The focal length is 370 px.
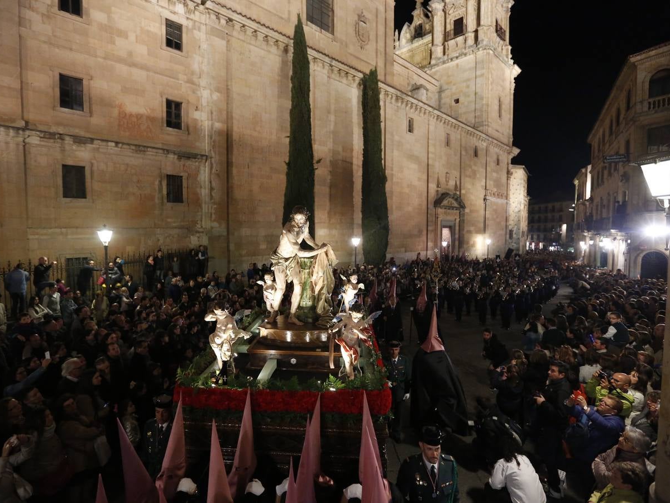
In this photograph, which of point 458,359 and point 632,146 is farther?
point 632,146

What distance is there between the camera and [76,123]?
14.3m

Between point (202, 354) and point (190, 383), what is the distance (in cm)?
109

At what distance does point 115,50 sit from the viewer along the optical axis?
49.9 ft

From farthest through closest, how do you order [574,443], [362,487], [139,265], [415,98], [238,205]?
[415,98]
[238,205]
[139,265]
[574,443]
[362,487]

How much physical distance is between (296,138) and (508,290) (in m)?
12.4

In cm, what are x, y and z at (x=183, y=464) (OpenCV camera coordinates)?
(-197, 276, 476)

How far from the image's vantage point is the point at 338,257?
24543 millimetres

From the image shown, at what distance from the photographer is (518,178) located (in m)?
56.4

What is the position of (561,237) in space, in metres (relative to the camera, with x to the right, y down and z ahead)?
(47.03, -2.98, 77.99)

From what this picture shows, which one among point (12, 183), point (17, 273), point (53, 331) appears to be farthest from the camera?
point (12, 183)

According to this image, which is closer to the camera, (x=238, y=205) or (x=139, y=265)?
(x=139, y=265)

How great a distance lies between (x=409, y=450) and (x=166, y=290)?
378 inches

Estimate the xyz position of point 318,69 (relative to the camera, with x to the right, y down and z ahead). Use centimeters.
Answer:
(-102, -1116, 2265)

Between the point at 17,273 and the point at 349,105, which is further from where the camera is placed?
the point at 349,105

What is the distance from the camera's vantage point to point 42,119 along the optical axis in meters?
13.5

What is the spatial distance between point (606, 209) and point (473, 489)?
35227 millimetres

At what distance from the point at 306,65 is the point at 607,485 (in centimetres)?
2082

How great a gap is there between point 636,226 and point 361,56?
808 inches

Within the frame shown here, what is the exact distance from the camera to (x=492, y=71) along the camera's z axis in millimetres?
37841

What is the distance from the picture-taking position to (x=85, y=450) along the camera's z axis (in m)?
4.57

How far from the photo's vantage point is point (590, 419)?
16.0 feet

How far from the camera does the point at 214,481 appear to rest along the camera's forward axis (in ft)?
12.6
